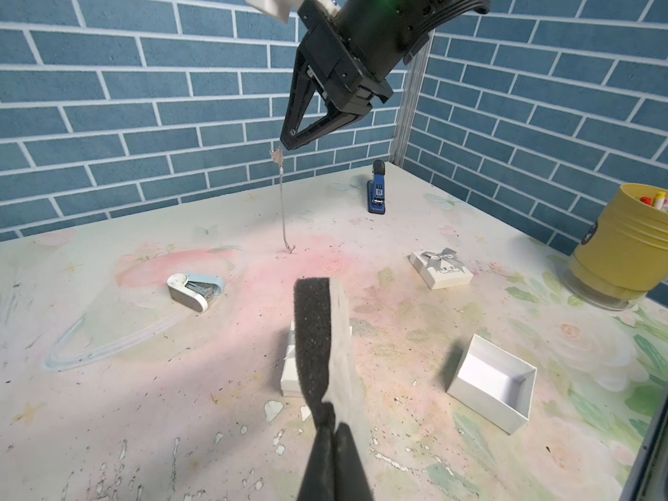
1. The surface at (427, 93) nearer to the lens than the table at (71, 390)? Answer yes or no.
No
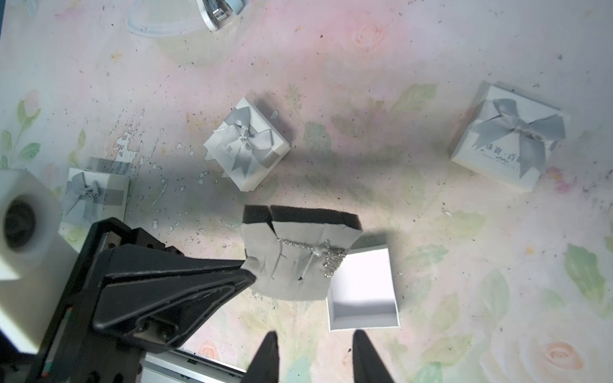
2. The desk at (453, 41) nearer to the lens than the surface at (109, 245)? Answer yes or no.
No
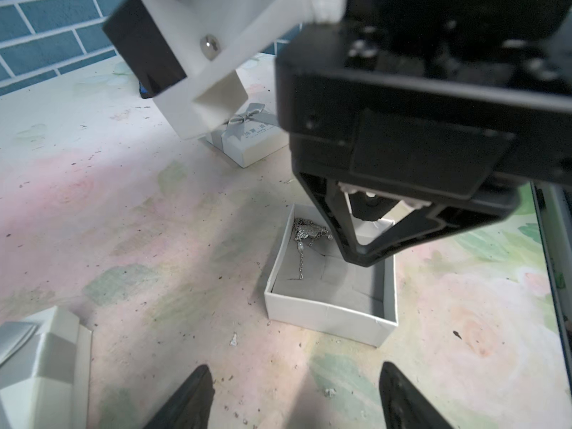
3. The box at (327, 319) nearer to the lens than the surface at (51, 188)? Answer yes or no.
Yes
